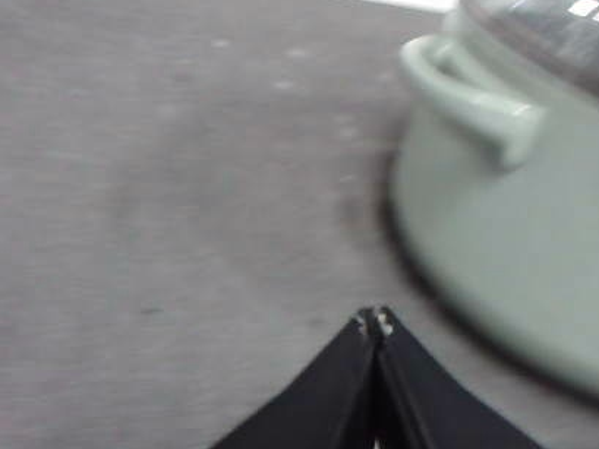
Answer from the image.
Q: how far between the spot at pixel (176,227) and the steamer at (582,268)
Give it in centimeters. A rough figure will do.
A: 20 cm.
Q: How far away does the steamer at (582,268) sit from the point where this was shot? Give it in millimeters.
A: 251 mm.
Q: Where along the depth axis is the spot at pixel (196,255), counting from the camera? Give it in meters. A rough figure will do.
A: 0.33 m.
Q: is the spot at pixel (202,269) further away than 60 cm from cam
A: No.
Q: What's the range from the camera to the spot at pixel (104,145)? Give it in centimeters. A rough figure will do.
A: 40 cm.
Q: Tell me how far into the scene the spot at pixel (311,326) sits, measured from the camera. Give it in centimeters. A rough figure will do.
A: 31 cm.
